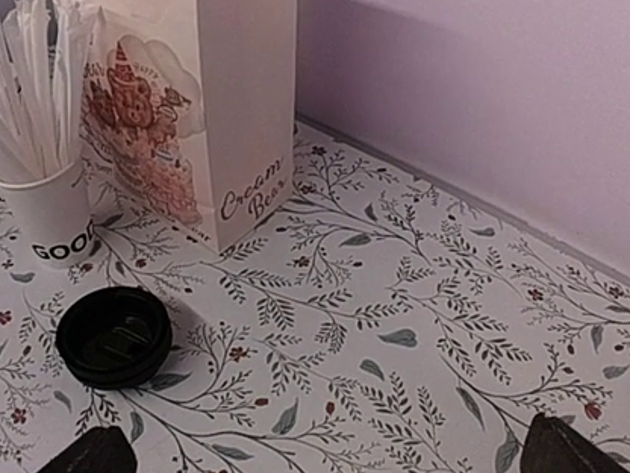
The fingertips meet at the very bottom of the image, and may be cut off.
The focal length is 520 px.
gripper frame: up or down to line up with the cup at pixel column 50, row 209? In the tool frame, pointing straight at the cup at pixel column 50, row 209 requires the gripper to move down.
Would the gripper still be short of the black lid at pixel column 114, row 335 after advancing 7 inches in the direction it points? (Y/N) Y
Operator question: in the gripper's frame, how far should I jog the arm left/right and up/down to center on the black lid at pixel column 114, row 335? To line the gripper up with the black lid at pixel column 114, row 335 in its own frame, it should move 6.3 inches left and 6.9 inches down.
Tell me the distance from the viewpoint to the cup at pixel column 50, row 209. About 15.5 inches from the camera.
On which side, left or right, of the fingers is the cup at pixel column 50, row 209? From what I can see, left.
